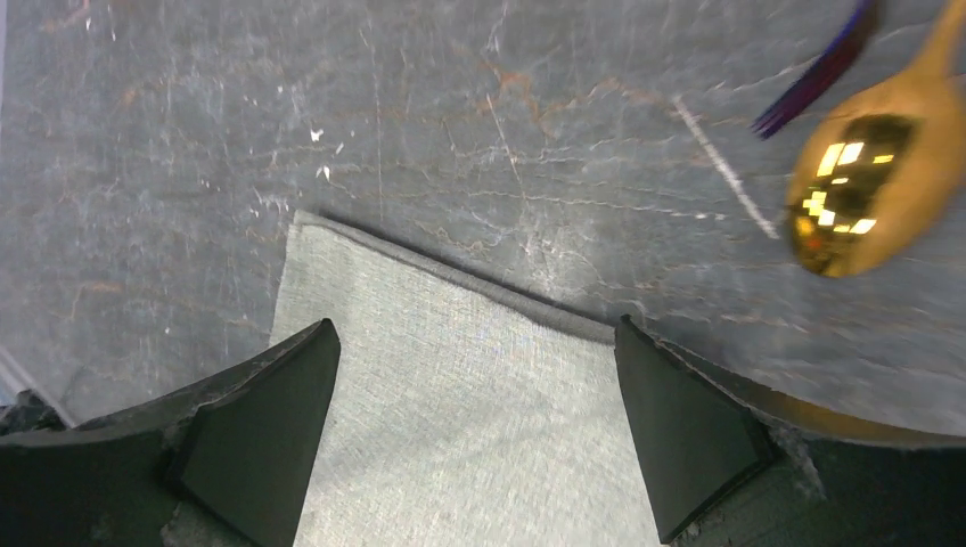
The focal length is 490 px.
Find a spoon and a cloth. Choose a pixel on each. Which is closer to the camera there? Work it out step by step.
Spoon: at (879, 165), depth ≈ 15.7 cm
Cloth: at (477, 455), depth ≈ 26.0 cm
Comparison: 15.7 < 26.0
Closer: spoon
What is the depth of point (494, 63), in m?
0.242
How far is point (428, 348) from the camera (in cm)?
27.2
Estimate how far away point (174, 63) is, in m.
0.376
